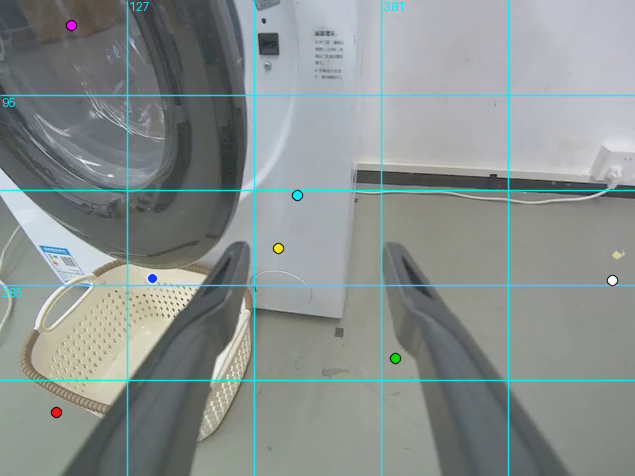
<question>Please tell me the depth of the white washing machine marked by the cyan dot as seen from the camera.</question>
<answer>456 millimeters.</answer>
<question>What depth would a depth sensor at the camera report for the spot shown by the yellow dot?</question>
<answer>525 millimeters.</answer>
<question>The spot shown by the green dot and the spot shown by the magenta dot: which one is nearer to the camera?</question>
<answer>The spot shown by the magenta dot.</answer>
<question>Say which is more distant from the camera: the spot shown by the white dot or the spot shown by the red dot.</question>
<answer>The spot shown by the white dot.</answer>
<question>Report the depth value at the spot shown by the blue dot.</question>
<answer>591 millimeters.</answer>
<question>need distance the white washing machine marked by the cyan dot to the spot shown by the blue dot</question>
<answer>331 millimeters.</answer>
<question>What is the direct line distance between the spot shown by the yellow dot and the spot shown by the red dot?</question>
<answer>459 millimeters.</answer>
